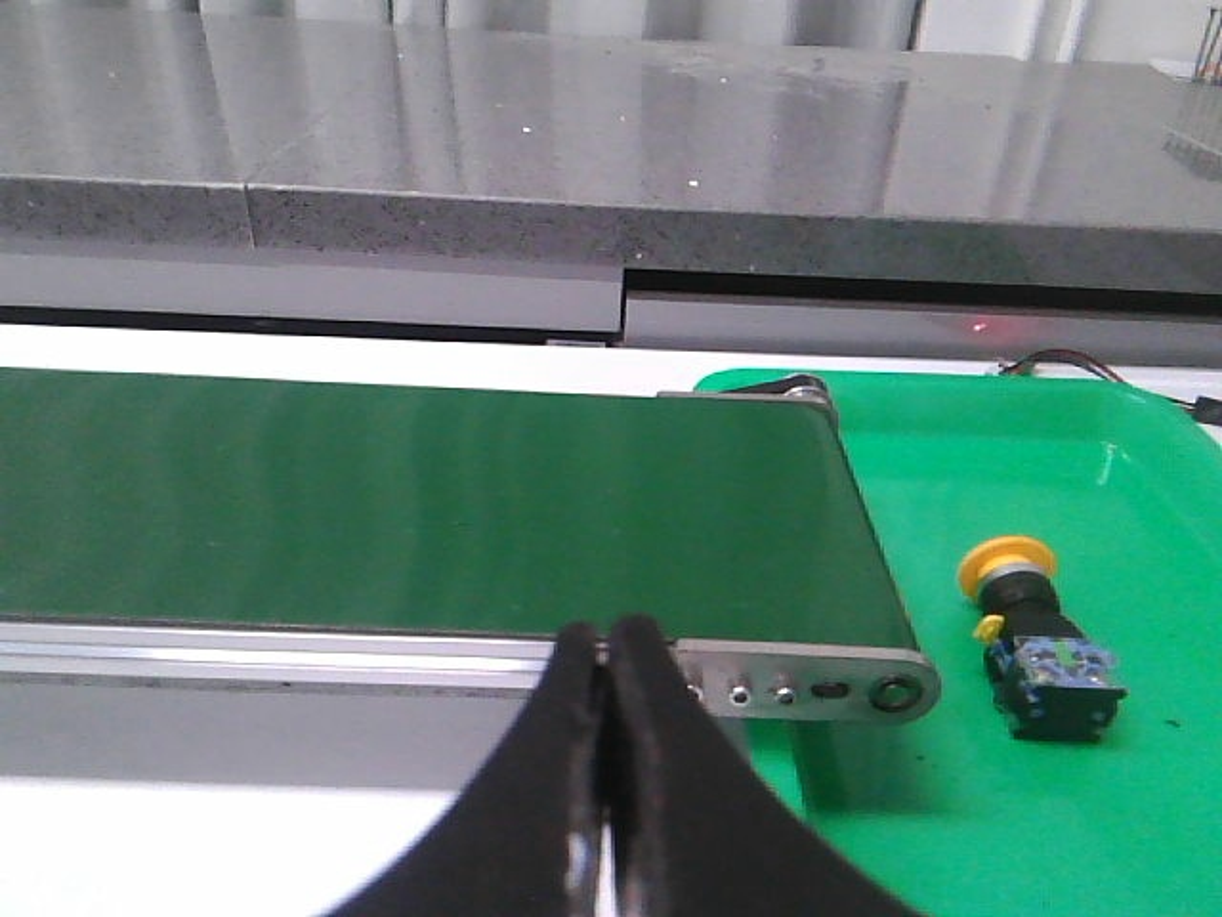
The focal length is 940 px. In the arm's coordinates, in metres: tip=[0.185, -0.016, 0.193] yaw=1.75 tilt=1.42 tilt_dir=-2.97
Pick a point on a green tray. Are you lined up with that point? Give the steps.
Green tray: pixel (1070, 767)
Going straight down, the gripper lands: below the picture
Offset right in the picture ≈ 0.163 m
Offset up in the picture ≈ 0.150 m
Picture right, in the arm's axes = (cos(yaw), sin(yaw)) = (cos(1.75), sin(1.75)) = (-0.178, 0.984)
Picture up, in the arm's axes = (-sin(yaw), cos(yaw)) = (-0.984, -0.178)
Move = offset right × picture right + offset up × picture up = 0.163 × (-0.178, 0.984) + 0.150 × (-0.984, -0.178) = (-0.177, 0.134) m
New position = tip + move = (0.185, -0.016) + (-0.177, 0.134) = (0.008, 0.118) m
Distance to move = √((-0.177)² + 0.134²) = 0.222 m
Lined up (within 0.02 m)? 0.222 ≥ 0.02, so no
